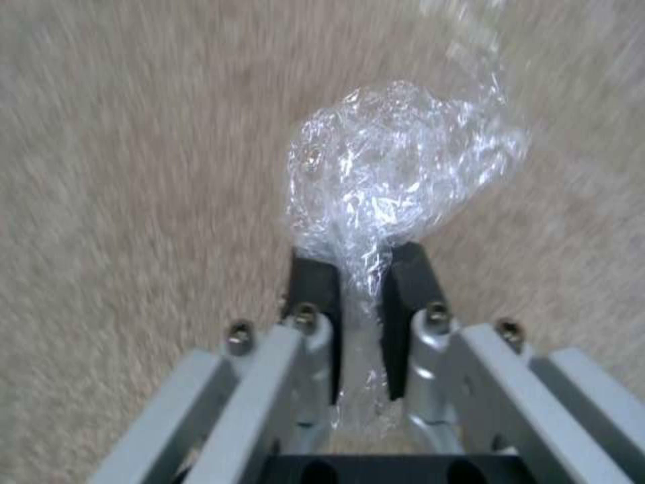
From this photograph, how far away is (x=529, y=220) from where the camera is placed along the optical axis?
180mm

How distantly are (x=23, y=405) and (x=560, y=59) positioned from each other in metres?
0.301

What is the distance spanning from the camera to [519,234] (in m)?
0.178

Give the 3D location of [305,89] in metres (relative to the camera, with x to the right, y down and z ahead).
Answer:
(-0.009, -0.059, 0.167)

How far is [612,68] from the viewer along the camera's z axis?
20.1 centimetres

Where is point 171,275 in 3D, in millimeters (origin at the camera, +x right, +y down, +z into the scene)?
(-68, 11, 148)

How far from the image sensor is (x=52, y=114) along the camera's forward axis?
147 mm

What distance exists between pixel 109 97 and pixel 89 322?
77 mm

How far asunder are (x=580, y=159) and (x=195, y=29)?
0.218 metres

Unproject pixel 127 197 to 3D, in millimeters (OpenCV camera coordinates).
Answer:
(-88, -16, 148)

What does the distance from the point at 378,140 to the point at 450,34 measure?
94 millimetres

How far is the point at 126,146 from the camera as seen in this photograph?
5.94 inches

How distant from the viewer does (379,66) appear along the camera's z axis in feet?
0.575

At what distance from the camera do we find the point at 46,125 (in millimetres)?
146

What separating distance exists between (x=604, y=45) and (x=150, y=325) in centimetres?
28.2

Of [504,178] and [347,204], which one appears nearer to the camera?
[347,204]

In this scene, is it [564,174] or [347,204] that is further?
[564,174]

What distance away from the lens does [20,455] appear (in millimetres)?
132

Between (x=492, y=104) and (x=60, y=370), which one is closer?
(x=60, y=370)

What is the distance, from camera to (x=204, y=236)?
0.152 metres

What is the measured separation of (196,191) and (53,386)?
0.084 m
